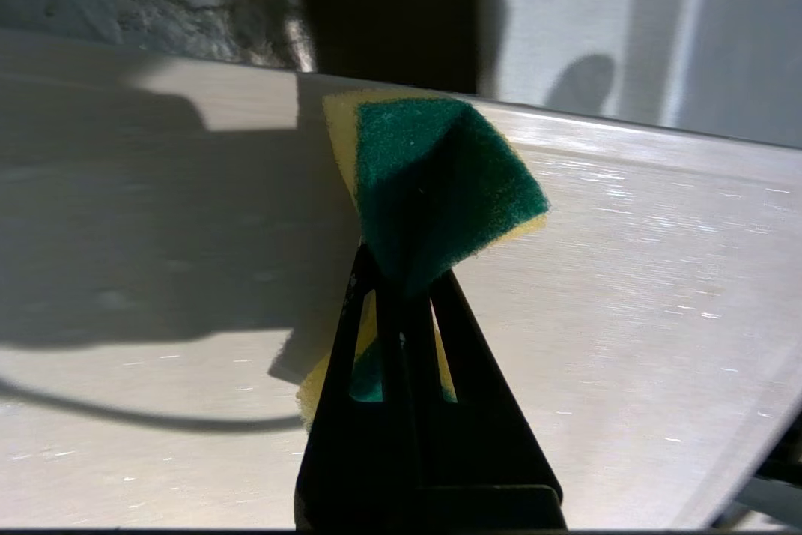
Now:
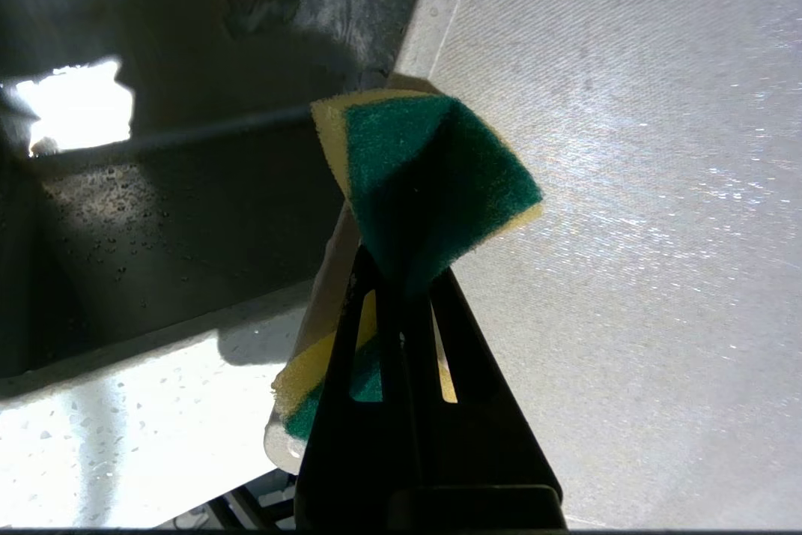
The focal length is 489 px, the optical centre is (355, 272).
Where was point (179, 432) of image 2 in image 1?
out of view
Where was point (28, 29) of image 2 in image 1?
out of view
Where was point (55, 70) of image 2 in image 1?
out of view
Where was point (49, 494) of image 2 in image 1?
out of view
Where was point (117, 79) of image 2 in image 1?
out of view
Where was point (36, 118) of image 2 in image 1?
out of view
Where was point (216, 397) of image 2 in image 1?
out of view
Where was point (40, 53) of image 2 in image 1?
out of view
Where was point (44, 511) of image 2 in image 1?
out of view
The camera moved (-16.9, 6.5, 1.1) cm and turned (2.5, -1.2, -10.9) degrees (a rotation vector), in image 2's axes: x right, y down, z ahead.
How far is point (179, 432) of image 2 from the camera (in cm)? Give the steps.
Match in image 1: out of view, so can't triangulate
Depth ≈ 21.5 cm
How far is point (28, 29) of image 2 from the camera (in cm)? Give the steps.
Match in image 1: out of view, so can't triangulate
Depth ≈ 31.0 cm
